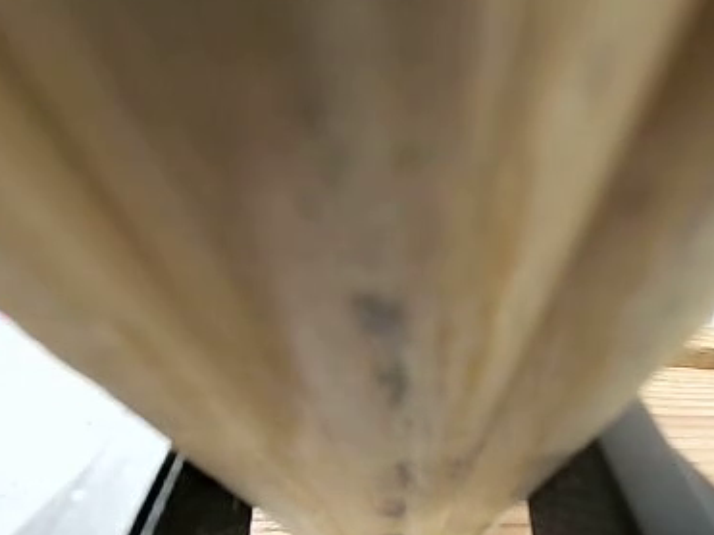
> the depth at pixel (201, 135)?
1.6 inches.
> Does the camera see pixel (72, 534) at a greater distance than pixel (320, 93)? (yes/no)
Yes.
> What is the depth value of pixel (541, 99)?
1.5 inches.
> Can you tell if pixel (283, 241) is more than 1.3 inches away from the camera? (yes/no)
Yes.
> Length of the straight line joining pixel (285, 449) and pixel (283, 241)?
1.2 inches.
